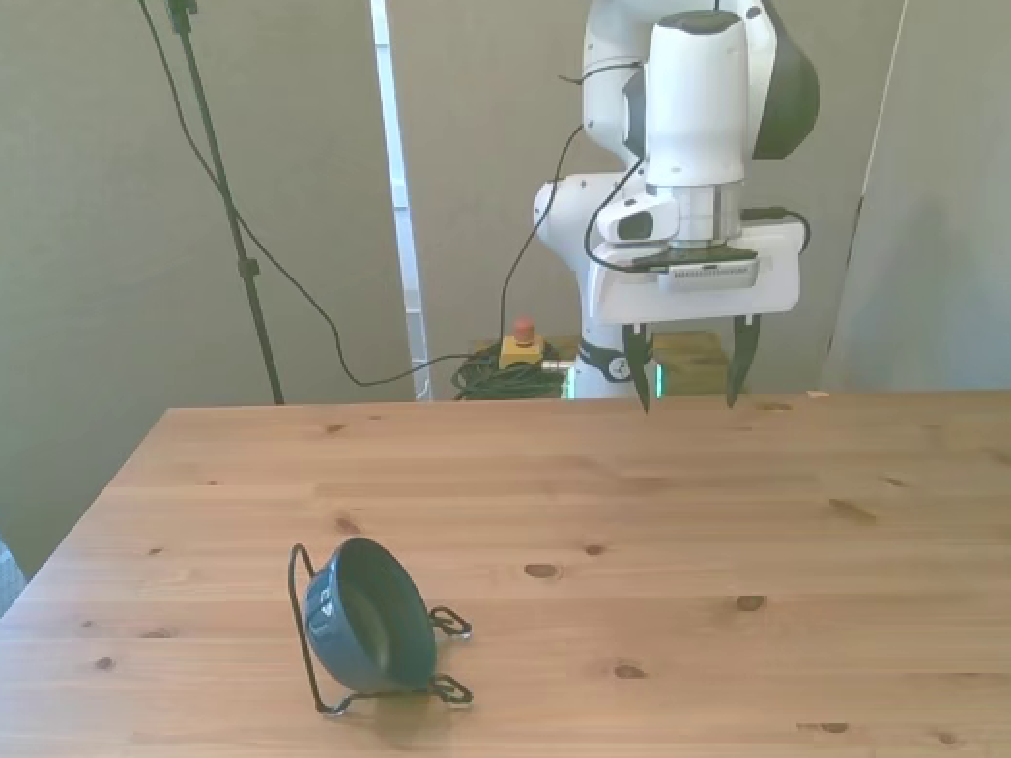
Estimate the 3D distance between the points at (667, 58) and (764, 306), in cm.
23.4
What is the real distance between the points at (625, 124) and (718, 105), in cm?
11.1
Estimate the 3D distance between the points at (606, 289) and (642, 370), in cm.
9.3
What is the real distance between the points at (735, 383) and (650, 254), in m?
0.165
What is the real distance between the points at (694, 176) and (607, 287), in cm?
12.0
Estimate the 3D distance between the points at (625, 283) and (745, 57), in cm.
20.2
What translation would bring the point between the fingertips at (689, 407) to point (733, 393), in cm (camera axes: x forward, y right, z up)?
-1.8, 4.0, 1.2
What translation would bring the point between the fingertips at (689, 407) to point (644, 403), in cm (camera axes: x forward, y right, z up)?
-1.4, -4.8, 0.3
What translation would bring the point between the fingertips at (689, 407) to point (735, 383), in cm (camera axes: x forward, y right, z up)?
-2.3, 4.1, 2.2
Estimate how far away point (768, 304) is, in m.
0.713
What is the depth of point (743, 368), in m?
0.749
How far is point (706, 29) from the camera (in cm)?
59.9
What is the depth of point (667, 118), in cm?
62.9
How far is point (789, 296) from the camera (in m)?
0.710
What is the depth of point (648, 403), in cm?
76.6
